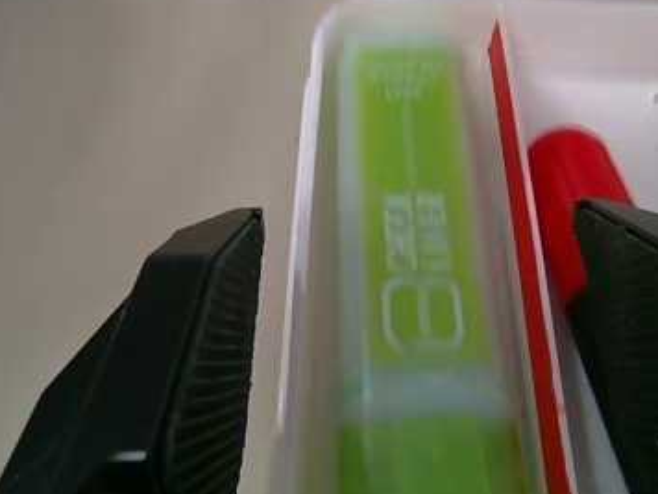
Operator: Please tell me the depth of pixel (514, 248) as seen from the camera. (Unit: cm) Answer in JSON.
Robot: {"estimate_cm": 14}
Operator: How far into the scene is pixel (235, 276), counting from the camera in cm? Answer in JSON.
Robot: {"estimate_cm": 9}
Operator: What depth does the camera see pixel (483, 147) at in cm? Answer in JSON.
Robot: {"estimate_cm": 15}
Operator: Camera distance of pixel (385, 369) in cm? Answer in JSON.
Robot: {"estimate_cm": 12}
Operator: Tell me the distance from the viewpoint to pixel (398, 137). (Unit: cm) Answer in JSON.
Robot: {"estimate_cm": 14}
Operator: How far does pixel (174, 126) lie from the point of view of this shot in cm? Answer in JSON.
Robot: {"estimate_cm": 17}
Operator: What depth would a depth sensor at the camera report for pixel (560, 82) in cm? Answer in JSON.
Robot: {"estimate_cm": 17}
